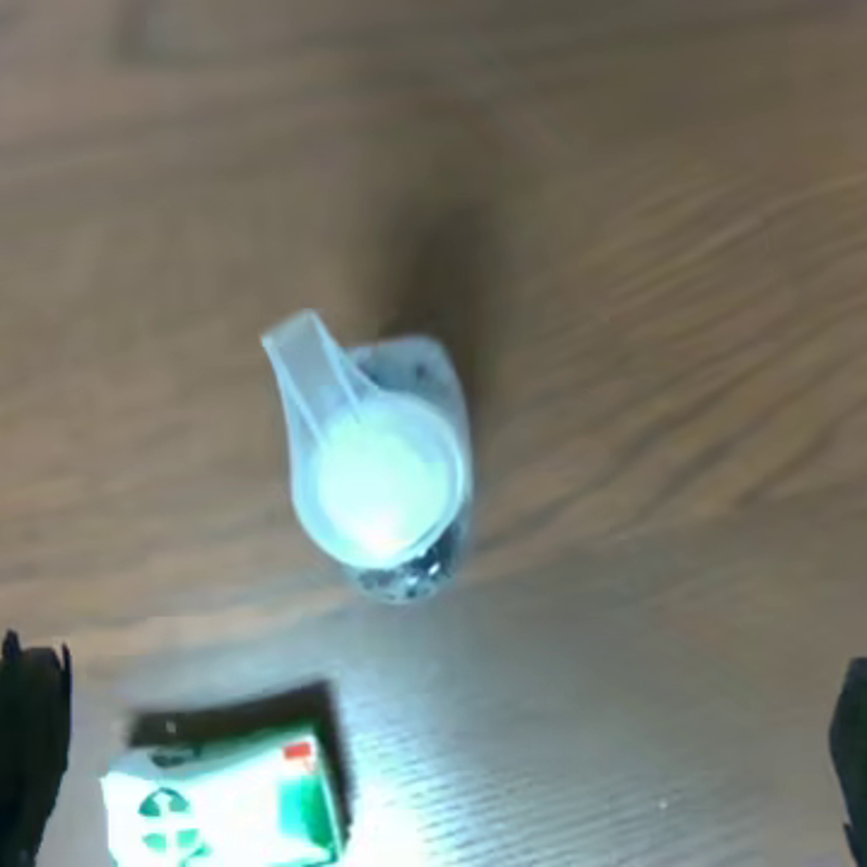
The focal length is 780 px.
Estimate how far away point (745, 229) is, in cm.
32.6
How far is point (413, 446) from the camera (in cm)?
16.8
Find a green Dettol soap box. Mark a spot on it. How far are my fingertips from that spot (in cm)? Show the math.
Where the fingertips would meet: at (446, 717), depth ≈ 9.5 cm
Green Dettol soap box: at (227, 803), depth ≈ 30.0 cm
Ahead = object depth - fingertip depth = 30.0 - 9.5 = 20.5 cm
Right of the fingertips ≈ -8.5 cm
Down from the fingertips ≈ 10.9 cm
Straight-line distance = sqrt(ahead^2 + right^2 + down^2) = sqrt(20.5^2 + (-8.5)^2 + 10.9^2) = 24.7 cm
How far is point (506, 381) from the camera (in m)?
0.328
